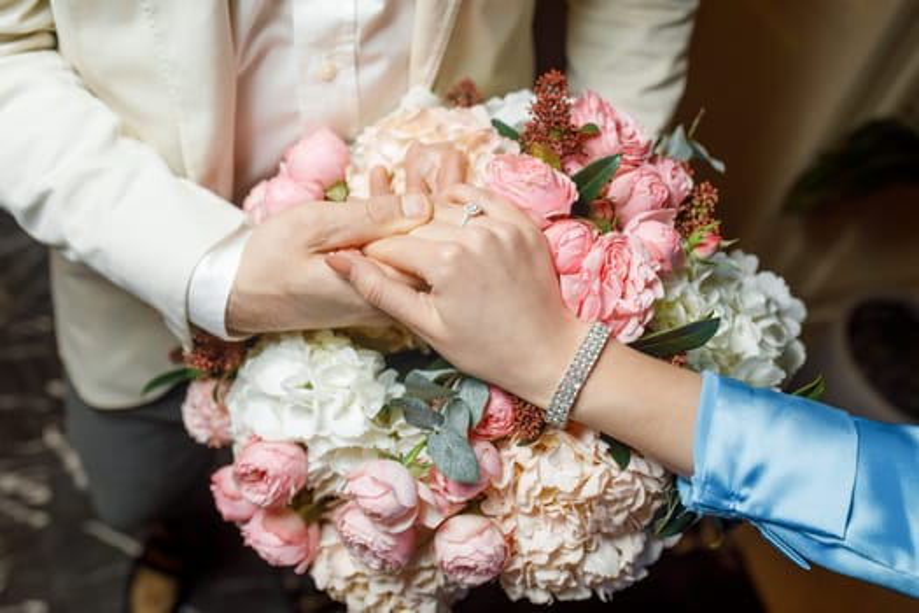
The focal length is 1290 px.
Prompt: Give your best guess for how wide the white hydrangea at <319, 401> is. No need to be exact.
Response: Approx. 10 cm.

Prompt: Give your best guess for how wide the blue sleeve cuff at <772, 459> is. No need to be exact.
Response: Approx. 9 cm.

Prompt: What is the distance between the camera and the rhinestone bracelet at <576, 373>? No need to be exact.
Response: Approx. 69 cm.

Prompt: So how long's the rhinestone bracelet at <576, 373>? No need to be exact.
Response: Approx. 6 cm.

